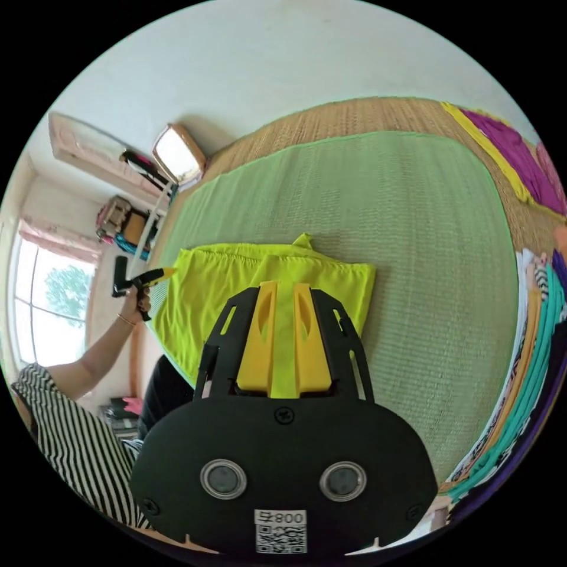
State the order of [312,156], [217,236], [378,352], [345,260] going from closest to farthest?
[378,352] < [345,260] < [312,156] < [217,236]

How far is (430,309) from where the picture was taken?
16.7 cm

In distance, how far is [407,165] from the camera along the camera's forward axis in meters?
0.212

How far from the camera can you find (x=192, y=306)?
419 millimetres

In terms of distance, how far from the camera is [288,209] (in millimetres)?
335

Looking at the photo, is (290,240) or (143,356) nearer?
(290,240)

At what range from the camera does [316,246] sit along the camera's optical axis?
0.924ft

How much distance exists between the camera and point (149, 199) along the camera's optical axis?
1.419 meters

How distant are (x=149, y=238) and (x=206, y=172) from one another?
1855mm

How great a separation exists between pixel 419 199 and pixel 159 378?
2.692 feet

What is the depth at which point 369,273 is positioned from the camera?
0.211m

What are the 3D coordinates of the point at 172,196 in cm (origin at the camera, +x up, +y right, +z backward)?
(63.7, -79.4, -90.0)

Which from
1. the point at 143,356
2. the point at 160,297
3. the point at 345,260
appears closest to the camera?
the point at 345,260

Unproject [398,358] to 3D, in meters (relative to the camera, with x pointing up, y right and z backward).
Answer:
(-0.092, 0.147, -0.174)

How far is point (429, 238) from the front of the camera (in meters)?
0.182

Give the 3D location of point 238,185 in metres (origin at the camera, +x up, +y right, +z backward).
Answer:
(0.331, -0.153, -0.470)

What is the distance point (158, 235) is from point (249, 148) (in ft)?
2.644

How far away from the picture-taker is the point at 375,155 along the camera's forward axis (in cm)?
25.0

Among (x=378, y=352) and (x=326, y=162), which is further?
(x=326, y=162)

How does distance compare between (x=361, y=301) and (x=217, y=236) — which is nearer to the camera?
(x=361, y=301)

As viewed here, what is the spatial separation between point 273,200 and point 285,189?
39mm

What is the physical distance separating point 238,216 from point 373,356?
446mm

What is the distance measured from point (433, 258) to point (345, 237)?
0.465 feet
